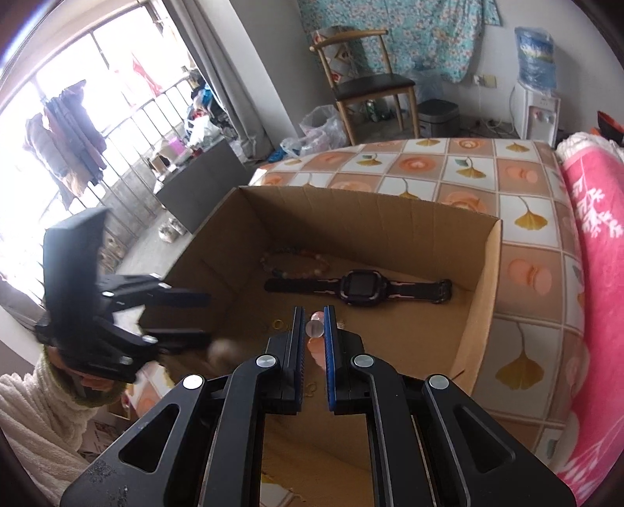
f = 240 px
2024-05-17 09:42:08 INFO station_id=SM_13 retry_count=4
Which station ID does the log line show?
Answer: Station ID SM_13
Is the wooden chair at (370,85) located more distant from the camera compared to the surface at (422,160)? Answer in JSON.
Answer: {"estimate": true}
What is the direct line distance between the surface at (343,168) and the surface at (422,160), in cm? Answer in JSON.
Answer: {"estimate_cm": 14.8}
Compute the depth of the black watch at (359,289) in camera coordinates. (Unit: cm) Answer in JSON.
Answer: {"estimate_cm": 25.4}
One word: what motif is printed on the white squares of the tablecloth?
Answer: Leaves
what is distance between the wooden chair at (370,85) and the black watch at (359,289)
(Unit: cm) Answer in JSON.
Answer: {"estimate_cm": 112.8}
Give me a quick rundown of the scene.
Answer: A black gripper reaches into an open cardboard box holding a dark watch, a beaded bracelet and a few small items, with a second black gripper held by a person at the left. The box sits on a checked, leaf-print cover. Behind it are a wooden chair, a water dispenser with a blue bottle, and a bright railing with clothes hanging by it.
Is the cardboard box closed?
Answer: No, the box is open at the top.
